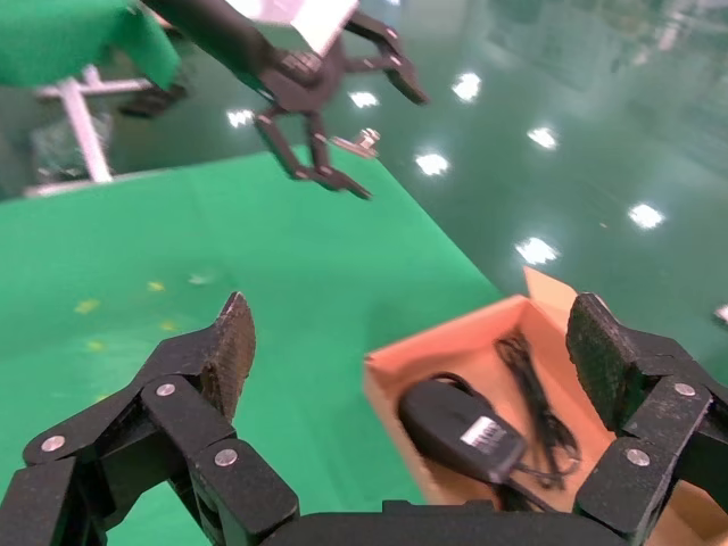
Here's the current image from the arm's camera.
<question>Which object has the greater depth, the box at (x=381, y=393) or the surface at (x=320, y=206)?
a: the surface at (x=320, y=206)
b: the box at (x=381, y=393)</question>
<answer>a: the surface at (x=320, y=206)</answer>
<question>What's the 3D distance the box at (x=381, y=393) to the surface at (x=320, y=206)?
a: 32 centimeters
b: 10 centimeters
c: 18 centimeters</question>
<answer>a: 32 centimeters</answer>
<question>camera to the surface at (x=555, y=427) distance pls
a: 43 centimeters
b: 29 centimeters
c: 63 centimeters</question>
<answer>a: 43 centimeters</answer>
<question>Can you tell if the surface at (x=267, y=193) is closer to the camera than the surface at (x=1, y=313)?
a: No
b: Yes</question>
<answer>a: No</answer>
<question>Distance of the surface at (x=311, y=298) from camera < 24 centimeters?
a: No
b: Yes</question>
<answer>a: No</answer>
